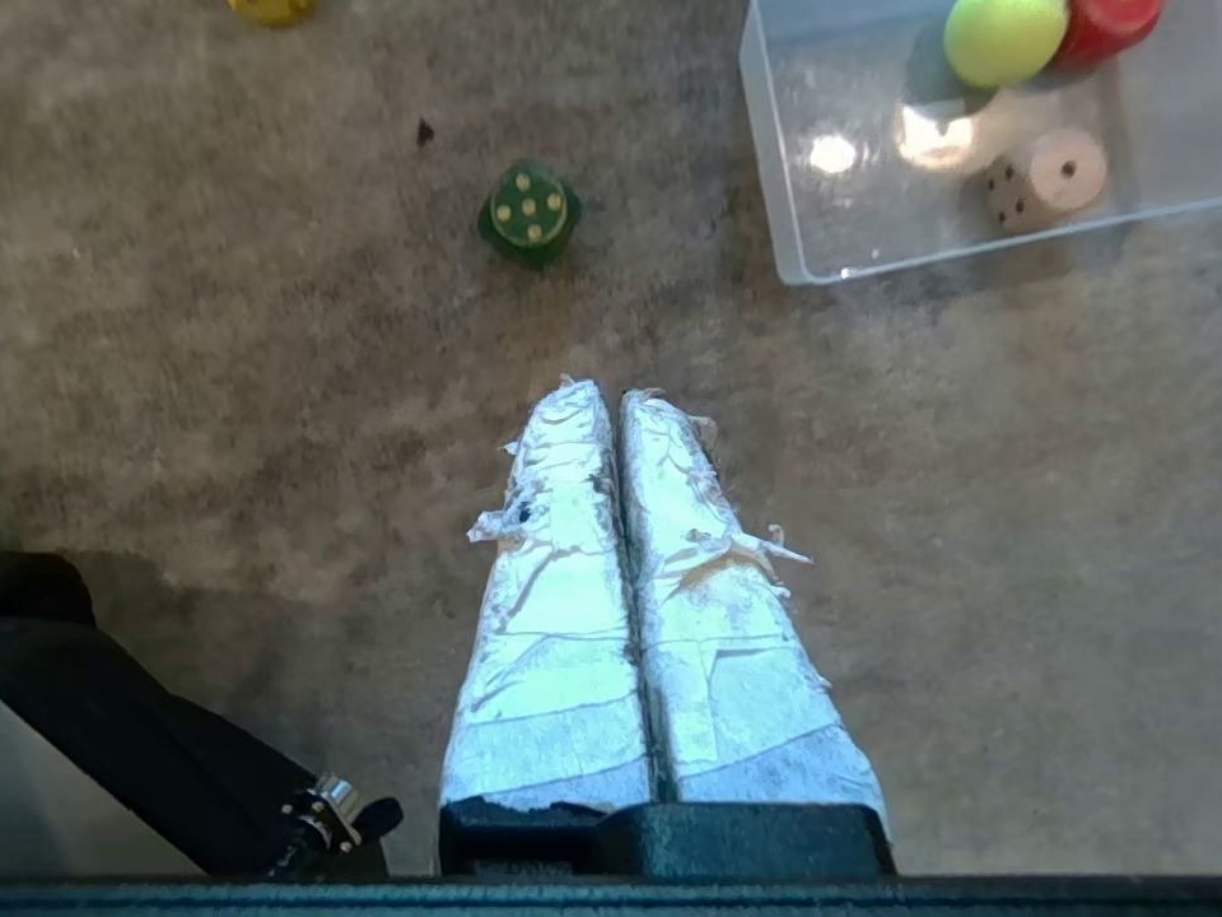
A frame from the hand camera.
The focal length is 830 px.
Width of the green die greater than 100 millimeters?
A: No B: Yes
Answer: A
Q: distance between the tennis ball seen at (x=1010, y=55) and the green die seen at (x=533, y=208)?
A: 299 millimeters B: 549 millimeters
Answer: A
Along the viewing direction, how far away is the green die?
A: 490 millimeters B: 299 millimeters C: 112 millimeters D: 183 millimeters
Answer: A
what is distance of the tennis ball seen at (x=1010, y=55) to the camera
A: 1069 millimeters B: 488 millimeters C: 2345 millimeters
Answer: B
